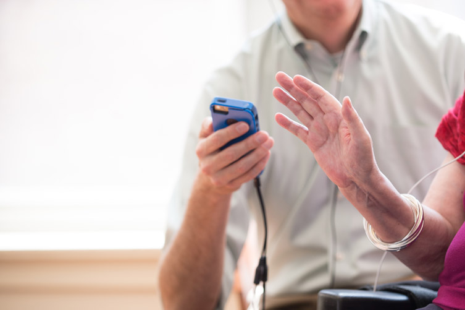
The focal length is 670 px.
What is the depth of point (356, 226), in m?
0.992
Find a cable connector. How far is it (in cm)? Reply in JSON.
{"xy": [261, 271], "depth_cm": 89.4}
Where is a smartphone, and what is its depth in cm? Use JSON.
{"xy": [233, 116], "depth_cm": 80.8}
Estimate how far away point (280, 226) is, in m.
1.062
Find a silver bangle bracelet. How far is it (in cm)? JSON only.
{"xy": [407, 237], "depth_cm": 71.6}
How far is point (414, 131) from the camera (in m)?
0.990
